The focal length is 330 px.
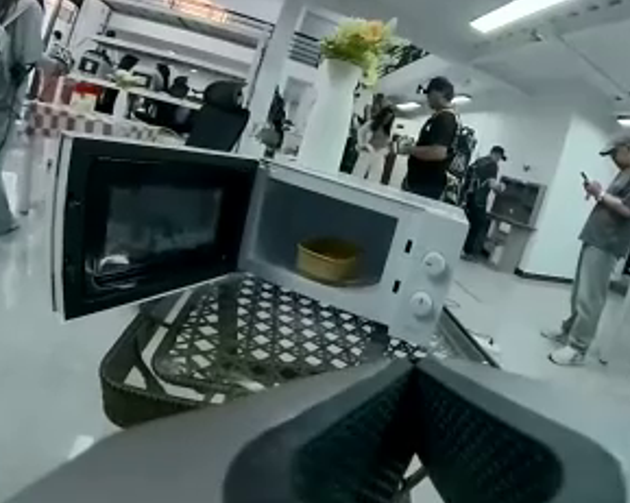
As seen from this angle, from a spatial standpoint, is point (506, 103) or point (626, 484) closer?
point (626, 484)

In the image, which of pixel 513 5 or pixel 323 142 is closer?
pixel 323 142

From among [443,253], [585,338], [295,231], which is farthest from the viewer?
[585,338]

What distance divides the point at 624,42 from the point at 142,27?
5.275m

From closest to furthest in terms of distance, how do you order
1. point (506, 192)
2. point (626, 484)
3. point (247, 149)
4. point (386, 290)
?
point (626, 484) → point (386, 290) → point (247, 149) → point (506, 192)

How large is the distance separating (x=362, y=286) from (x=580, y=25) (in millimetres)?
3240

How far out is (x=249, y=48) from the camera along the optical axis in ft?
11.367

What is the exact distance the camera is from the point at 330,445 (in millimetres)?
72

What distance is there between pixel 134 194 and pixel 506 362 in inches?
83.22

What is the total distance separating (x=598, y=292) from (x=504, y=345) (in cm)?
75.4

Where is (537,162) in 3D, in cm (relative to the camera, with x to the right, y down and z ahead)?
(294.1, -118.1, 361.1)

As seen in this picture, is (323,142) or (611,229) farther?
(611,229)

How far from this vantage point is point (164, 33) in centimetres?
339.5

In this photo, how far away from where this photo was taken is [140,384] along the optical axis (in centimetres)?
38.9

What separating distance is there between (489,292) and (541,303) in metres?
0.623

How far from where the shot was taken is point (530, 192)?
3.671 meters

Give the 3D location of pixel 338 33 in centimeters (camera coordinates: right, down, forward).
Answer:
(2.6, -43.2, 57.8)

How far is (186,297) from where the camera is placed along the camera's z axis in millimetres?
611

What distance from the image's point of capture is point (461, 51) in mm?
3518

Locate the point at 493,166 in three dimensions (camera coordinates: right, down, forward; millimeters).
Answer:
(2316, -1111, 3778)

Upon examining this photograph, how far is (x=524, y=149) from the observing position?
380.5 centimetres

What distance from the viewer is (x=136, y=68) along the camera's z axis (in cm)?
314.5

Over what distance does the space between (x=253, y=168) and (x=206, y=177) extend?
0.107 meters
